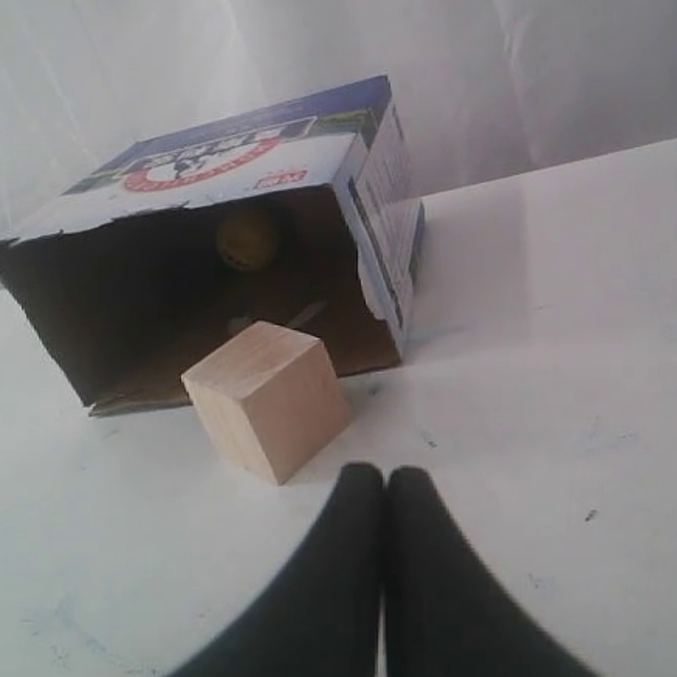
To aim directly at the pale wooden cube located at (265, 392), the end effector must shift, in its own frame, down.
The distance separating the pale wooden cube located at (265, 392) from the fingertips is 29.1 centimeters.
